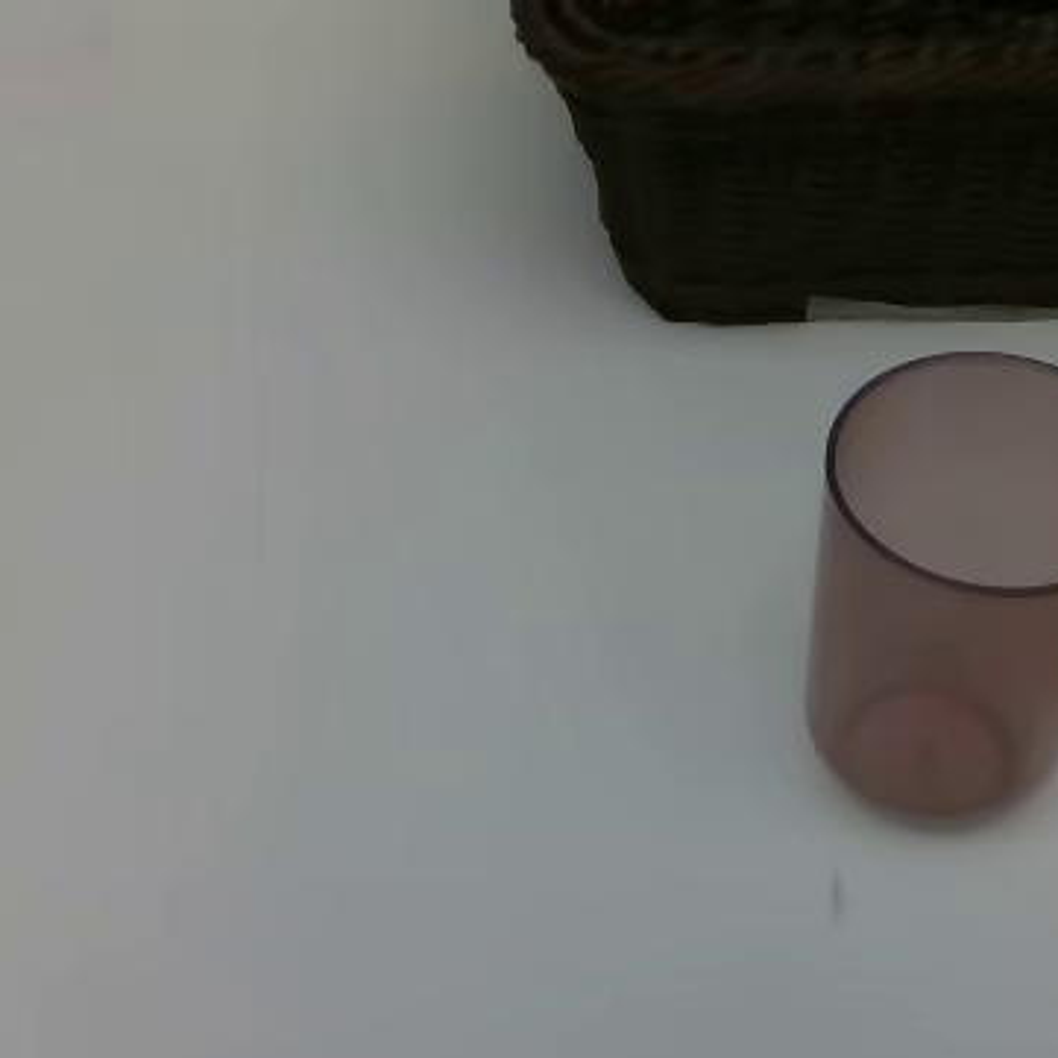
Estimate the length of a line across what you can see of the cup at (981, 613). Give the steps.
Real size ≈ 10.9 cm
Endpoints: (963, 818), (1006, 354)
Apparent size = sqrt((1006 - 963)^2 + (818 - 354)^2) = 466 px
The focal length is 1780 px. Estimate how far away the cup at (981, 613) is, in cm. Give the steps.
Distance = focal length * real size / apparent size = 1780 * 10.9 / 466 = 41.6 cm
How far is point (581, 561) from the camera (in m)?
0.478
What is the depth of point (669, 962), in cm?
41.0
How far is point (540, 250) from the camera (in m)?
0.547
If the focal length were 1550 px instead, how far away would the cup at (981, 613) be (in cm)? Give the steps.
Distance = focal length * real size / apparent size = 1550 * 10.9 / 466 = 36.3 cm
